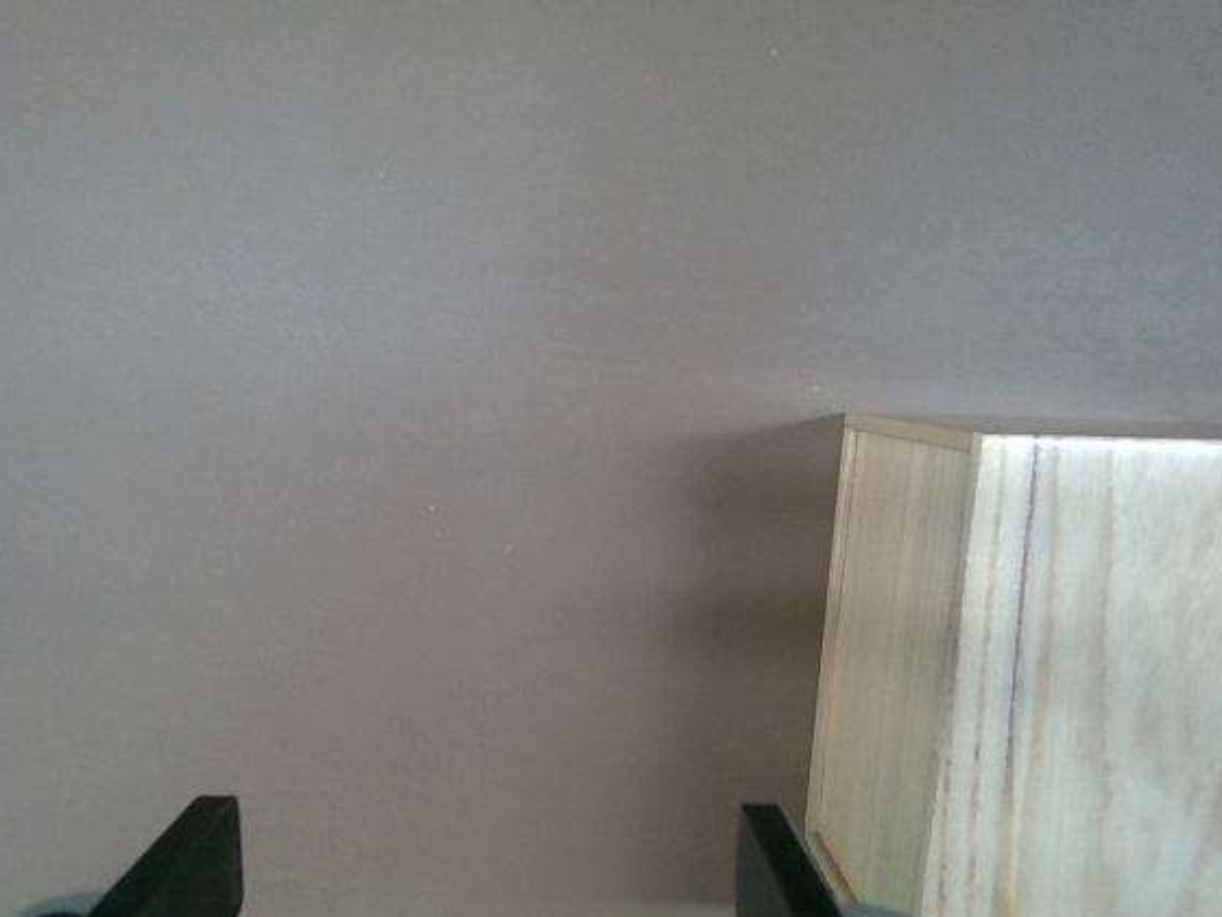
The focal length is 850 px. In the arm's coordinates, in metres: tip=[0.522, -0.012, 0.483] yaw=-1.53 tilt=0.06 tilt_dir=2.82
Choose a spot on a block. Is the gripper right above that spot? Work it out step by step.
Block: at (1024, 776)
Spot straight below the gripper: (544, 522)
Error right in the picture ~ 0.264 m
Error up in the picture ~ -0.116 m
Picture right, in the arm's axes = (cos(yaw), sin(yaw)) = (cos(-1.53), sin(-1.53)) = (0.041, -0.999)
Picture up, in the arm's axes = (-sin(yaw), cos(yaw)) = (0.999, 0.041)
Move = error right * picture right + error up * picture up = 0.264 * (0.041, -0.999) + (-0.116) * (0.999, 0.041) = (-0.105, -0.268) m
Goal = tip + move = (0.522, -0.012) + (-0.105, -0.268) = (0.417, -0.280) m
Length of the move = sqrt((-0.105)**2 + (-0.268)**2) = 0.288 m
Lined up (within 0.02 m)? 0.288 >= 0.02, so no
